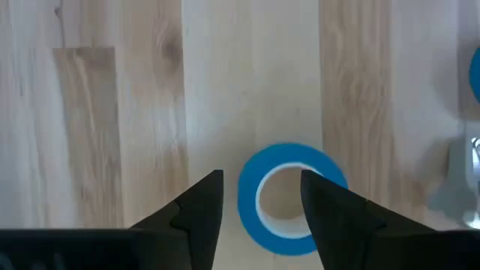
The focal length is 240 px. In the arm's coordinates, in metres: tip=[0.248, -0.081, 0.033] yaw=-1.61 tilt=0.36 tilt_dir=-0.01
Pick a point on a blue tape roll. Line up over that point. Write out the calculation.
Blue tape roll: at (282, 156)
Spot straight below the gripper: (260, 172)
Gap right in the picture ~ 0.013 m
Gap up in the picture ~ 0.009 m
Picture right, in the arm's axes = (cos(yaw), sin(yaw)) = (cos(-1.61), sin(-1.61)) = (-0.039, -0.999)
Picture up, in the arm's axes = (-sin(yaw), cos(yaw)) = (0.999, -0.039)
Move = gap right * picture right + gap up * picture up = 0.013 * (-0.039, -0.999) + 0.009 * (0.999, -0.039) = (0.008, -0.013) m
Goal = tip + move = (0.248, -0.081) + (0.008, -0.013) = (0.256, -0.094) m
Length of the move = sqrt(0.008**2 + (-0.013)**2) = 0.015 m
Lined up already (within 0.02 m)? 0.015 < 0.02, so yes
